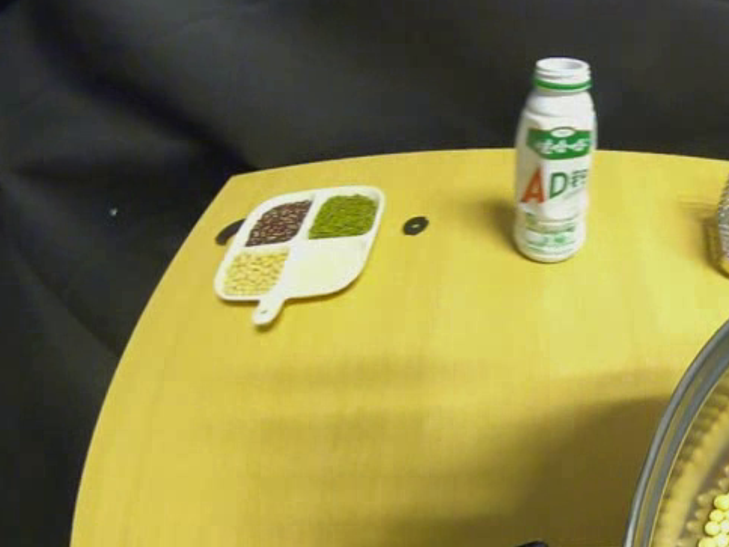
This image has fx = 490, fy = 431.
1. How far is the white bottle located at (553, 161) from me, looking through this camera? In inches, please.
Maybe 12.7 in.
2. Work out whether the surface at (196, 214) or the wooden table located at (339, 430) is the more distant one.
The more distant is the surface at (196, 214).
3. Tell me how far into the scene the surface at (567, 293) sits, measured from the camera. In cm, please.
Roughly 36.9 cm from the viewpoint.
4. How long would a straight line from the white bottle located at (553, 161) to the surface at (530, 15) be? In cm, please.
Straight line: 30.9 cm.
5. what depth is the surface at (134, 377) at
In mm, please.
Estimated at 434 mm.
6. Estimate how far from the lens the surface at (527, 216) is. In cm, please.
The surface at (527, 216) sits about 37.6 cm away.
